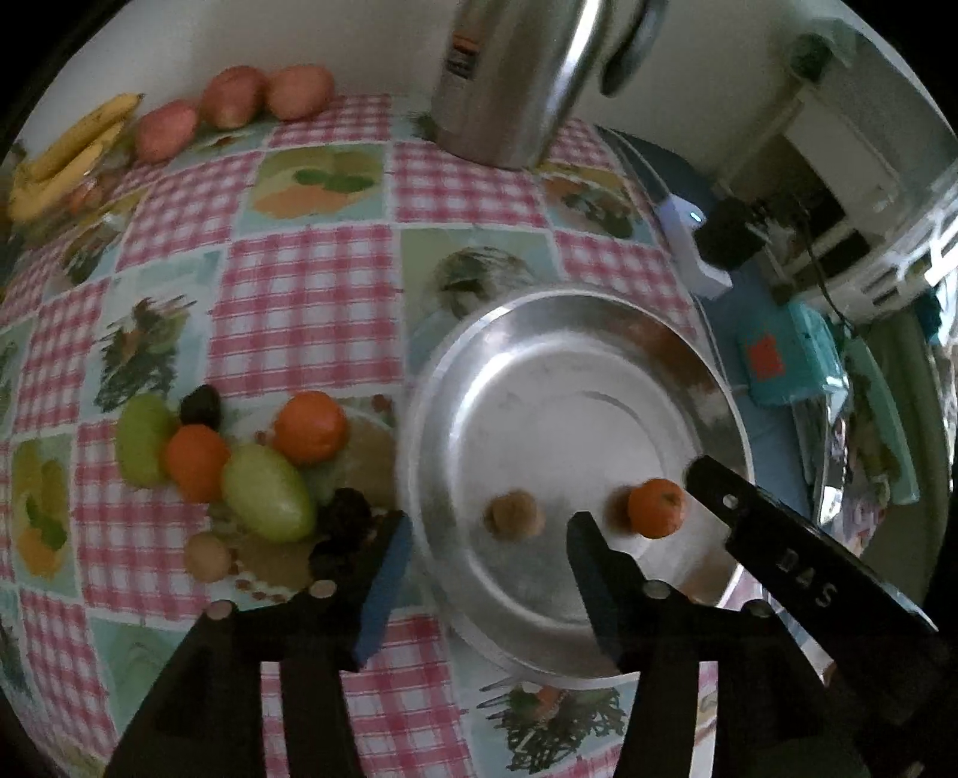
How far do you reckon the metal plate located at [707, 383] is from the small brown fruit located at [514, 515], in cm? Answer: 16.6 cm
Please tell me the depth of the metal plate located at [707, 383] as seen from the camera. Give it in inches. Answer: 8.9 in
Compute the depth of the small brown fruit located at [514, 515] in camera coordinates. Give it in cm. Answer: 18.4 cm
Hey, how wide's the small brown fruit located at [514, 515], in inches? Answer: 1.2 in
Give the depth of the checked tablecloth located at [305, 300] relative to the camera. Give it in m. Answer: 0.198 m
